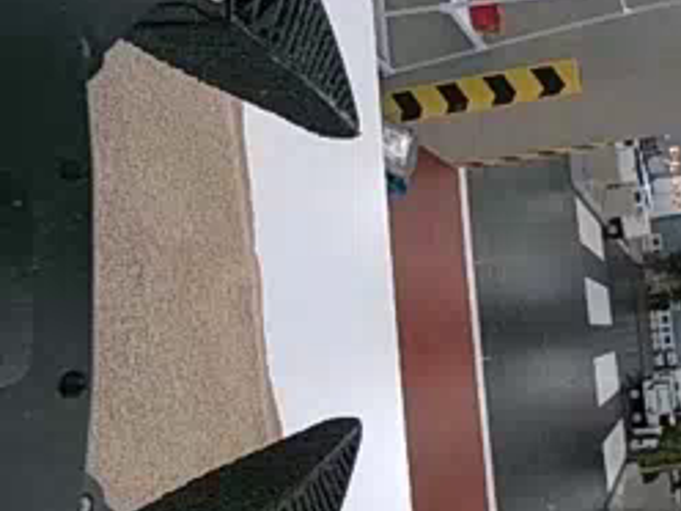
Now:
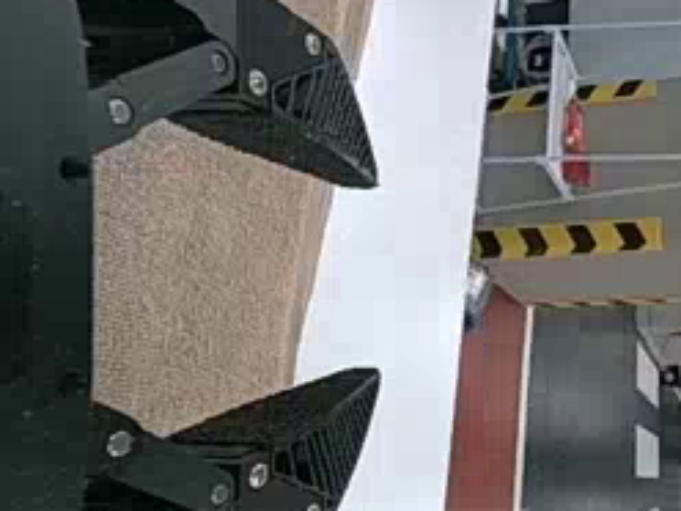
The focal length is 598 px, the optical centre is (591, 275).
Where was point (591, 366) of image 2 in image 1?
[533, 225]
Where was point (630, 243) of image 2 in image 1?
[549, 88]
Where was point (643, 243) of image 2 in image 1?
[562, 87]
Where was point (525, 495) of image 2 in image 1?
[486, 352]
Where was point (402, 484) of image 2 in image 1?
[352, 257]
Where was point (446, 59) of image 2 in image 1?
out of view
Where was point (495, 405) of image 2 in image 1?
[442, 267]
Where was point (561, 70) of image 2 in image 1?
out of view
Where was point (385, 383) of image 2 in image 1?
[321, 173]
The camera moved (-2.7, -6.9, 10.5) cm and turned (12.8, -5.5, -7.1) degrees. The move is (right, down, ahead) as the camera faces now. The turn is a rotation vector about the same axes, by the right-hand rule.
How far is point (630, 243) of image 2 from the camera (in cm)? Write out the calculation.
Match in image 1: (549, 88)
Lens distortion: small
With the camera's turn undone = (549, 88) rotated by (-12.8, 5.5, 7.1) degrees = (621, 227)
Disparity in y = 227 - 243 = -16 px
Pixels from centre = 227 - 275 = -48 px
Depth = (focal length * move down - pixels from centre * move ahead) / disparity = (598 * (-6.9) - (-48) * 10.5) / (-16) = (-4126.2 - (-504)) / (-16) = -3622.2 / (-16) = 226.4 cm
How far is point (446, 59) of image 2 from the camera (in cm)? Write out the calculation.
Match in image 1: out of view, so can't triangulate
Depth: about 51.2 cm
